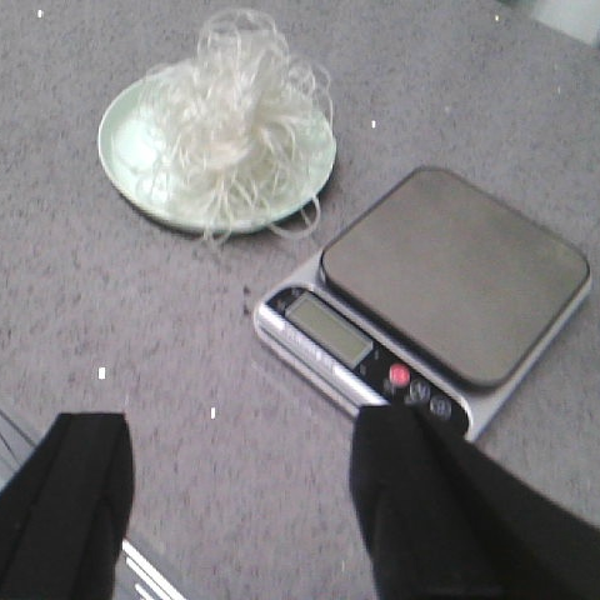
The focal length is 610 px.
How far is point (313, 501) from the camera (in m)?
0.345
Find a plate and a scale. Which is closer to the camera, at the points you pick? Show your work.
Plate: at (126, 146), depth ~ 48.2 cm
Scale: at (435, 300), depth ~ 38.5 cm
Depths: 38.5 < 48.2
Closer: scale
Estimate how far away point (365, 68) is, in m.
0.576
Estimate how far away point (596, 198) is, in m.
0.497
